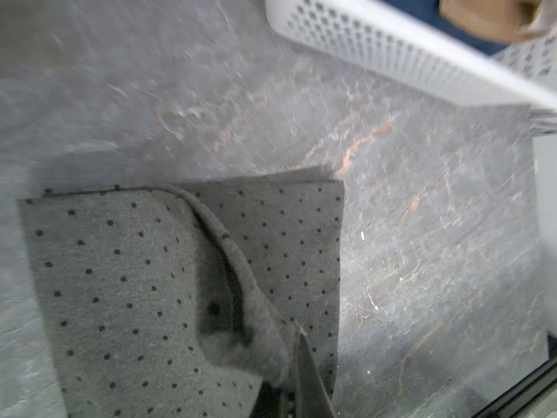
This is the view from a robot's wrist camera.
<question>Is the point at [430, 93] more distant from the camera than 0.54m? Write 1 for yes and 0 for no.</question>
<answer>0</answer>
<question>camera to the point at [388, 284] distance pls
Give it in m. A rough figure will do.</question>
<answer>0.29</answer>
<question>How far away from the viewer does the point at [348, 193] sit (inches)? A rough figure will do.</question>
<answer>11</answer>
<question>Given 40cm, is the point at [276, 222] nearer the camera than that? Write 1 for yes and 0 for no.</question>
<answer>1</answer>
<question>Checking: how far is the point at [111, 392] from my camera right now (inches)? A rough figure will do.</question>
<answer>8</answer>
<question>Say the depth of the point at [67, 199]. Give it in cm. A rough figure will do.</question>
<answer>19</answer>
